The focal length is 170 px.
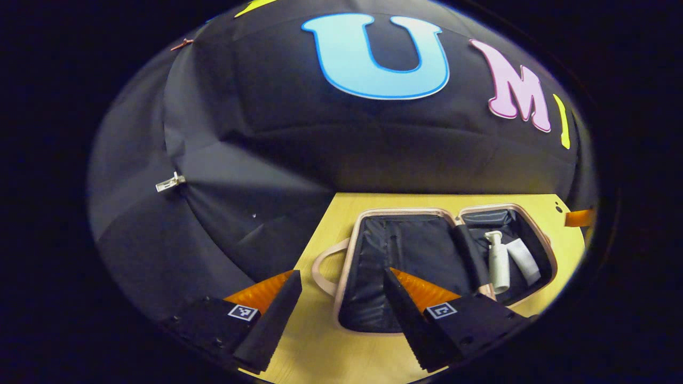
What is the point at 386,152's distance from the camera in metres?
0.431

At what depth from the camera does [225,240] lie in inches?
18.60

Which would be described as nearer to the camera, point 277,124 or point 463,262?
point 463,262

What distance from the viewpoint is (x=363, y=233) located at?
1.199 ft

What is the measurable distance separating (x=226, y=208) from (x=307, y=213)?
312 mm

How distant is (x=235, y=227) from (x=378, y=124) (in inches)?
23.01

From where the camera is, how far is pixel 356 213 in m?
0.538

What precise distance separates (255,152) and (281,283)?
47.8 cm

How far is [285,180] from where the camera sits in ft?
1.851

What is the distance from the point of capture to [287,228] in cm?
62.0

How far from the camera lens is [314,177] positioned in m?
0.562

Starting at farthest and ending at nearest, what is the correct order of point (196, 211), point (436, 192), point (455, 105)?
1. point (436, 192)
2. point (196, 211)
3. point (455, 105)

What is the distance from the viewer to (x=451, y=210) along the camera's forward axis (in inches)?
18.16

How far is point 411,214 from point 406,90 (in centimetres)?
32.6

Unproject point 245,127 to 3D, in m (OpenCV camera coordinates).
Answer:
(-0.275, -0.220, 0.401)

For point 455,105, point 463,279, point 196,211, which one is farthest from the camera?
point 196,211

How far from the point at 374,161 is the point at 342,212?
21.1cm

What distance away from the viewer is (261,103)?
13.61 inches

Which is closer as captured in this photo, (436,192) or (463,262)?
(463,262)

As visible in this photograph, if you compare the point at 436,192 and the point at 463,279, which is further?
the point at 436,192

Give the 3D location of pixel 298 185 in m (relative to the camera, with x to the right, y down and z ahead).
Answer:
(-0.149, -0.039, 0.590)

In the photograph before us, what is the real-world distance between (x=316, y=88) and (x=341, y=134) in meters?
0.146

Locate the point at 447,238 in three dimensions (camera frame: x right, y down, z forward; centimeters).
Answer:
(23.0, 10.6, 30.4)
